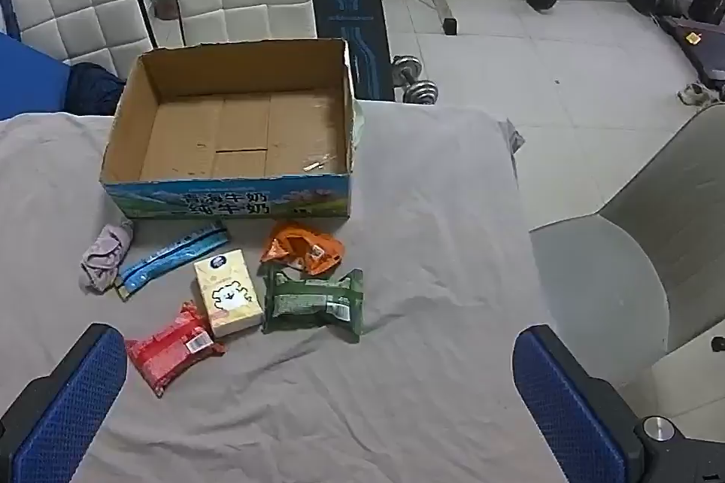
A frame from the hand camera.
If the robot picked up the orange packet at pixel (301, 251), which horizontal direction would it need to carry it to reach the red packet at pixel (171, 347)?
left
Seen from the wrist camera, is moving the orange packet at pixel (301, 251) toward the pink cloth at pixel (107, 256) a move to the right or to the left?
left
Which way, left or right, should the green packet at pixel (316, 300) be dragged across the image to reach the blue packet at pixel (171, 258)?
left
